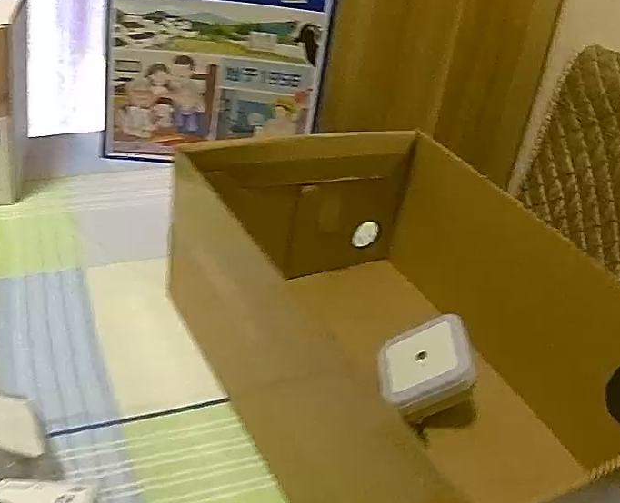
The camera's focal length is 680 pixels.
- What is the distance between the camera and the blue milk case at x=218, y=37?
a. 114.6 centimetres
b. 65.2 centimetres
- b. 65.2 centimetres
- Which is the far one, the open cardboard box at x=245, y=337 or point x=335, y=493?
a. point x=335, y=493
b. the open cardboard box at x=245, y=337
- b. the open cardboard box at x=245, y=337
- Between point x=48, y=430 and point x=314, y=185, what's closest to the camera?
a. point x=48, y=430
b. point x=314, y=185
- a. point x=48, y=430
